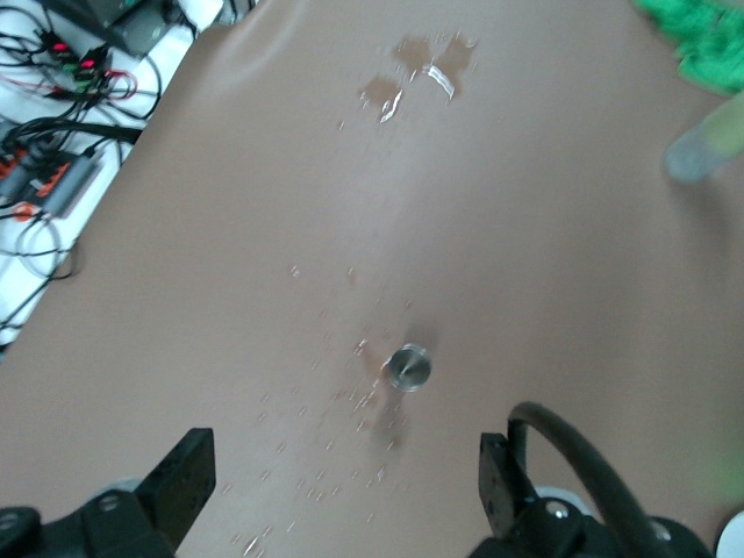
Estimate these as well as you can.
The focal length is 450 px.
Input: Any idea how wide the small metal cup at <414, 374> is?
A) 4.7 cm
B) 0.5 cm
C) 1.1 cm
D) 2.3 cm
Output: A
Input: Depth estimate for the small metal cup at <414, 374>, please.
A) 36.3 cm
B) 51.2 cm
C) 25.7 cm
D) 18.2 cm
Output: B
